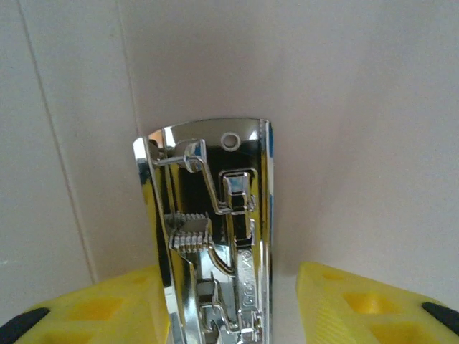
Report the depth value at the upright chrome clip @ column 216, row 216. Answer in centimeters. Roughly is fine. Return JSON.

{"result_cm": 8}

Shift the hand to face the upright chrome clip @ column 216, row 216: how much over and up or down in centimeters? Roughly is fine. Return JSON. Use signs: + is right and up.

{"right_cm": -1, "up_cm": 3}

